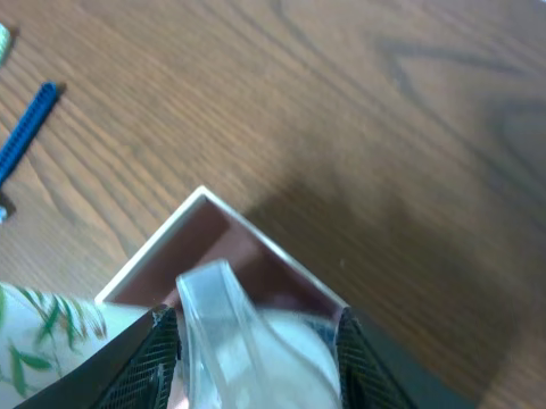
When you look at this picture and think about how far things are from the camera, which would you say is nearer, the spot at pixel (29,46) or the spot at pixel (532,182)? the spot at pixel (532,182)
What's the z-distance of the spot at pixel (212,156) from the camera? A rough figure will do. 0.27 metres
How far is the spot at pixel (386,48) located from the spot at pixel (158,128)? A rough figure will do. 0.18 metres
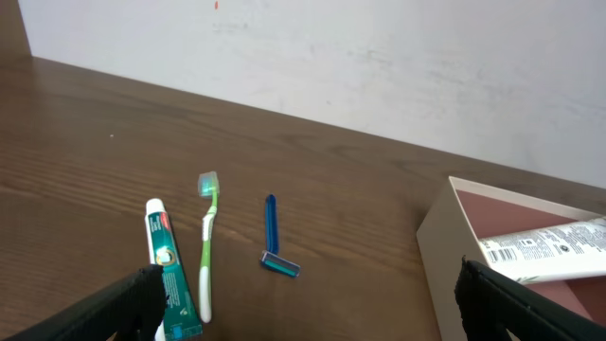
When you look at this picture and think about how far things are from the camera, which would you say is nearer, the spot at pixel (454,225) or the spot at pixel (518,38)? the spot at pixel (454,225)
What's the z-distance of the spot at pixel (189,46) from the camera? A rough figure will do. 0.56 metres
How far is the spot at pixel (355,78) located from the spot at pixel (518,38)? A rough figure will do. 0.28 metres
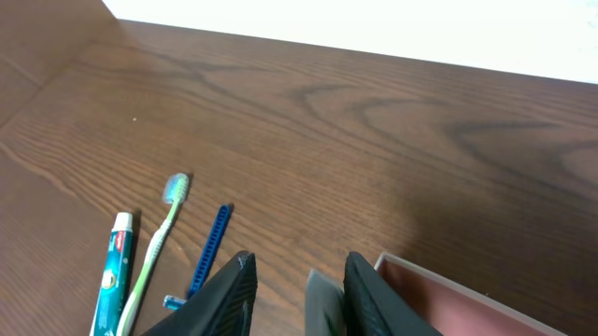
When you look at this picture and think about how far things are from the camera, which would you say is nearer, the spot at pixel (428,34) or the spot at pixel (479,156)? the spot at pixel (479,156)
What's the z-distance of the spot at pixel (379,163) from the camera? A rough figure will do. 0.33 metres
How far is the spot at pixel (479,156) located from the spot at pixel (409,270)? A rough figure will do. 0.18 metres
